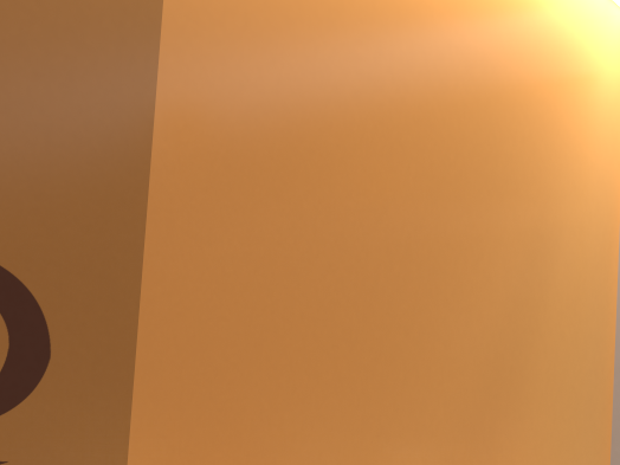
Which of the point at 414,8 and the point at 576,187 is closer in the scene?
the point at 414,8

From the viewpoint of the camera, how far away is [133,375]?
3.37 metres

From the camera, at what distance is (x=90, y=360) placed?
324cm

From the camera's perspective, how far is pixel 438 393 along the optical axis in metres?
4.81

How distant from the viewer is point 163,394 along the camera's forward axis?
11.4ft

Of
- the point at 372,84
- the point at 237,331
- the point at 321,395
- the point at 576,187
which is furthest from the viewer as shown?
the point at 576,187

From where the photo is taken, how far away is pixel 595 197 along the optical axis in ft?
20.7

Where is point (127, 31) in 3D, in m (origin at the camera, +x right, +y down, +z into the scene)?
(-0.57, -0.63, 3.40)

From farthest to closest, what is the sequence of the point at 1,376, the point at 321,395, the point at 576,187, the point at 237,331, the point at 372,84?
the point at 576,187 > the point at 372,84 > the point at 321,395 > the point at 237,331 > the point at 1,376

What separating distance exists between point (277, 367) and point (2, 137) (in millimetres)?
1378

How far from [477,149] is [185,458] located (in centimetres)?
235

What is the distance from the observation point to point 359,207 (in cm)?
435

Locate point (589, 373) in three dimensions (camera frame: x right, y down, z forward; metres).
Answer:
(1.69, 0.85, 6.19)

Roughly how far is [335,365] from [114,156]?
1346 millimetres

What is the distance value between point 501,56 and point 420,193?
1083mm

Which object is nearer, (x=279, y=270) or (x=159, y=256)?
(x=159, y=256)

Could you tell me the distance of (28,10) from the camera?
3.11 meters

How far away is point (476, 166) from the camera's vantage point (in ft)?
16.9

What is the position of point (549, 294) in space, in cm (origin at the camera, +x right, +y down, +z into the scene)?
(134, 34, 577)

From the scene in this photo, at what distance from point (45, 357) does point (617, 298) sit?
439cm

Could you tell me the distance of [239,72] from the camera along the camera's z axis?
3804mm

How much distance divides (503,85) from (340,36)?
55.5 inches

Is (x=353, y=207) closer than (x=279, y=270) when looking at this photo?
No
